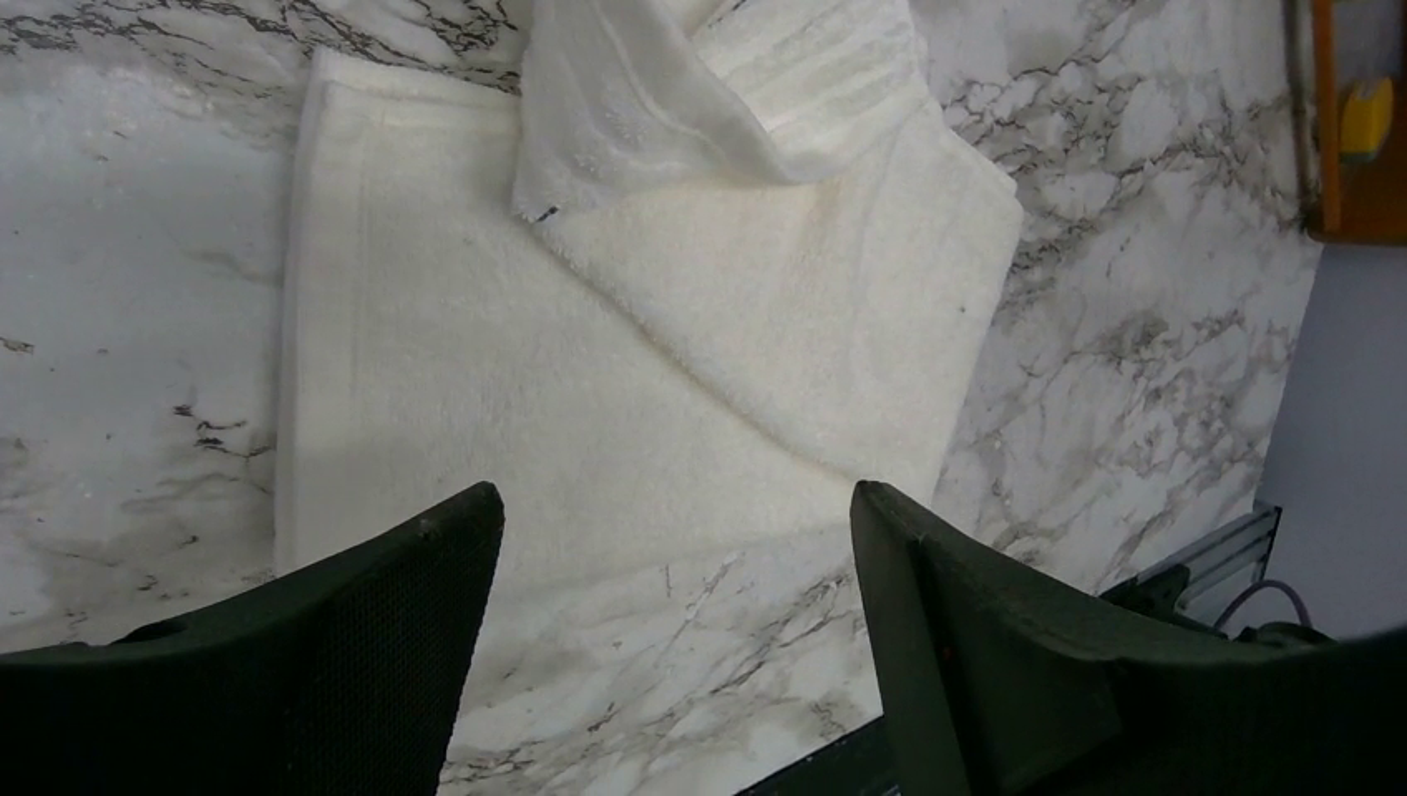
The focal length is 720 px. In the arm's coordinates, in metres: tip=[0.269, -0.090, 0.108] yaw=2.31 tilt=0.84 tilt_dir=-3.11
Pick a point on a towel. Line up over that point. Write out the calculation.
Towel: pixel (666, 352)
Where the gripper would land: (500, 397)
Offset right in the picture ≈ 0.061 m
Offset up in the picture ≈ 0.007 m
Picture right, in the arm's axes = (cos(yaw), sin(yaw)) = (cos(2.31), sin(2.31)) = (-0.674, 0.739)
Picture up, in the arm's axes = (-sin(yaw), cos(yaw)) = (-0.739, -0.674)
Move = offset right × picture right + offset up × picture up = 0.061 × (-0.674, 0.739) + 0.007 × (-0.739, -0.674) = (-0.046, 0.040) m
Target = tip + move = (0.269, -0.090) + (-0.046, 0.040) = (0.223, -0.050) m
Distance to move = √((-0.046)² + 0.040²) = 0.061 m
Lined up to begin with (within 0.02 m)? 0.061 ≥ 0.02, so no
